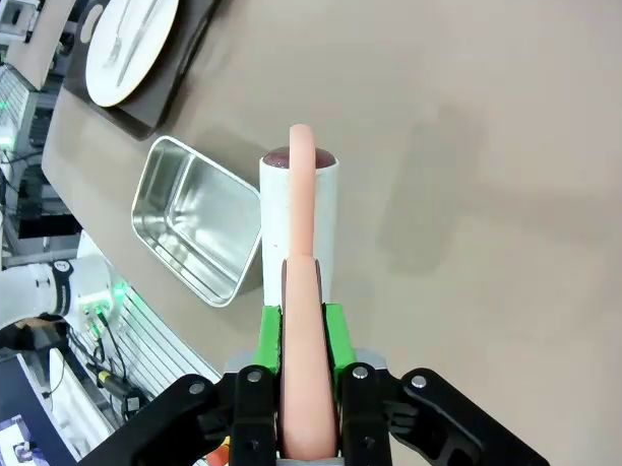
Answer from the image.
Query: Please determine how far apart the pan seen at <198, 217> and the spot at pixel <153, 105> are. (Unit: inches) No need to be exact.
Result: 7 inches or so.
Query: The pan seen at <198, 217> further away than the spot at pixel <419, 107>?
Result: Yep
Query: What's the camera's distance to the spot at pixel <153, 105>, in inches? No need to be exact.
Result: About 18 inches from the camera.
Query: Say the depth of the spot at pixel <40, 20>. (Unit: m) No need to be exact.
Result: Looks like 1.31 meters.
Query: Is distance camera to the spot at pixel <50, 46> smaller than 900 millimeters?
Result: Nope
